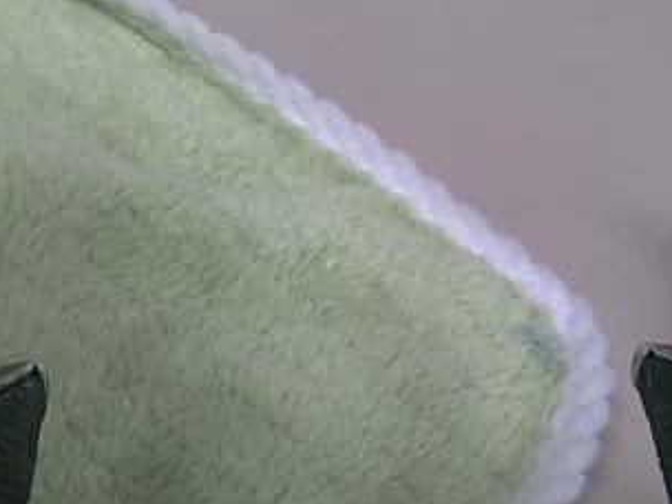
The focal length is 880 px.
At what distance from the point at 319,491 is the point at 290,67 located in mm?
120

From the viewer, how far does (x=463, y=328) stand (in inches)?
6.85

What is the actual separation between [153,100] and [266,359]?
7.8 cm

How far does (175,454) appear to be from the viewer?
0.446 feet

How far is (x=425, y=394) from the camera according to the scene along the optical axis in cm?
15.9

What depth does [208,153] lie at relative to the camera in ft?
0.635

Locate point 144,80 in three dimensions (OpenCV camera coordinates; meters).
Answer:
(-0.045, -0.040, 0.207)

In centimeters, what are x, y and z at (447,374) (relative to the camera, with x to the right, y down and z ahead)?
(2.1, 2.3, 16.4)

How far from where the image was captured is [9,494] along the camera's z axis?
87 mm

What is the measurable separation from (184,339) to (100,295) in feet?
0.058

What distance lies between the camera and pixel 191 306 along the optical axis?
160 millimetres

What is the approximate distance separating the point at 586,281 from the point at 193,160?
8.9 centimetres

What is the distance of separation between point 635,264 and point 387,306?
0.064 metres

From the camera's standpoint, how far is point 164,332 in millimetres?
154

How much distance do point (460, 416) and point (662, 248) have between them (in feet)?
0.258

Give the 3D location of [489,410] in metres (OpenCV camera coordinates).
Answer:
(0.028, 0.029, 0.160)

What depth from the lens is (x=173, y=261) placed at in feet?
0.549

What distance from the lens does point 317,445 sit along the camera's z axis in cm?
14.4
